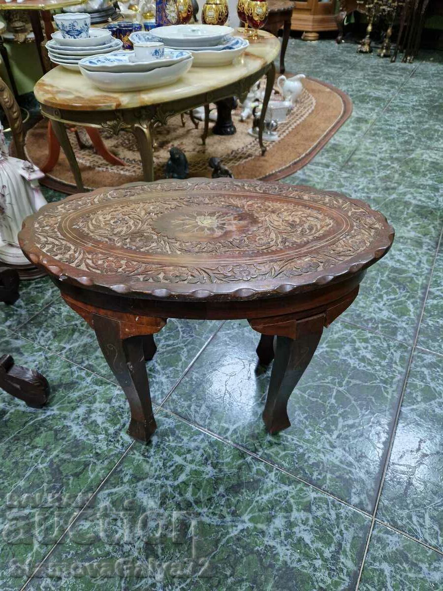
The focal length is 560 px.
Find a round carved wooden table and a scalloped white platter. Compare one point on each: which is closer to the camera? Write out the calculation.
Round carved wooden table: at (207, 270), depth: about 86.7 cm
Scalloped white platter: at (138, 78), depth: about 138.1 cm
Comparison: 86.7 < 138.1
Closer: round carved wooden table
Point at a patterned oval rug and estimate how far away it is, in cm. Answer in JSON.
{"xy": [231, 150], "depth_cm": 226.0}
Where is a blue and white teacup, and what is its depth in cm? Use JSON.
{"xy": [73, 24], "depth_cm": 149.0}
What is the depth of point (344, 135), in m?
2.410
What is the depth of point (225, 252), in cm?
90.5
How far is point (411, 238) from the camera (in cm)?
169.3
